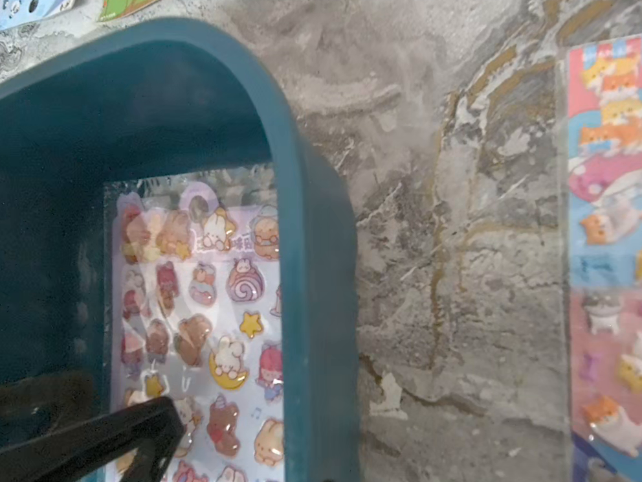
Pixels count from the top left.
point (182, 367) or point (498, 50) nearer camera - Point (498, 50)
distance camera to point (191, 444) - 0.16 metres
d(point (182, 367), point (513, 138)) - 0.14 metres
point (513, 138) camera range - 0.13 metres
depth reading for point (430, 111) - 0.14 metres
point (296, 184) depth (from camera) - 0.09 metres
